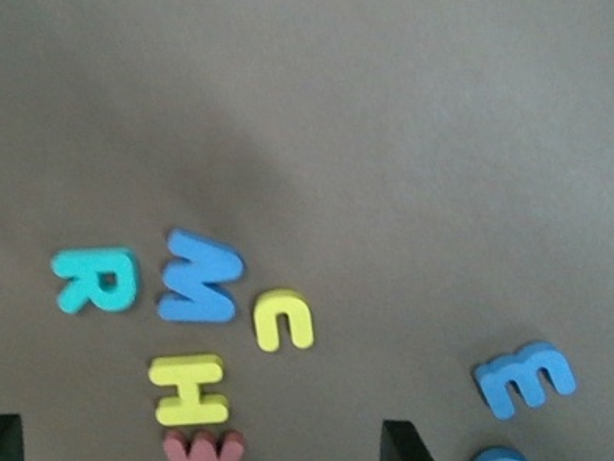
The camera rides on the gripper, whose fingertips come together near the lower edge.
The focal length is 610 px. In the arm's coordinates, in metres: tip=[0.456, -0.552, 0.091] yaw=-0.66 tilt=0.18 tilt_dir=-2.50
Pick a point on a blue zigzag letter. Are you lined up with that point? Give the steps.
Blue zigzag letter: at (213, 261)
Going straight down, the gripper lands at: (226, 311)
Gap right in the picture ≈ -0.005 m
Gap up in the picture ≈ 0.023 m
Picture right, in the arm's axes = (cos(yaw), sin(yaw)) = (cos(-0.66), sin(-0.66)) = (0.790, -0.613)
Picture up, in the arm's axes = (-sin(yaw), cos(yaw)) = (0.613, 0.790)
Move = gap right * picture right + gap up * picture up = -0.005 * (0.790, -0.613) + 0.023 * (0.613, 0.790) = (0.010, 0.021) m
Target = tip + move = (0.456, -0.552) + (0.010, 0.021) = (0.466, -0.531) m
Length of the move = sqrt(0.010^2 + 0.021^2) = 0.023 m
Lined up (within 0.02 m)? 0.023 >= 0.02, so no
